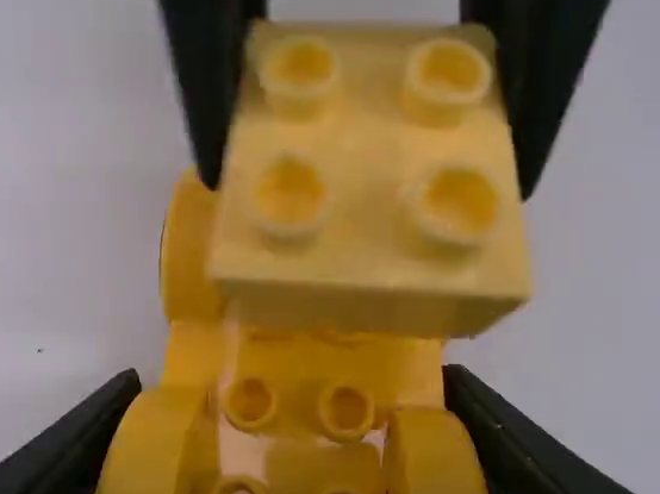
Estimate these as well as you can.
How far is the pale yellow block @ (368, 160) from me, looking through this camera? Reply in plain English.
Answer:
About 2.0 in.
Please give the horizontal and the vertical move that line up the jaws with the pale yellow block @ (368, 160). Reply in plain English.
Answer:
Translate 0.3 in to the right and 2.2 in up.
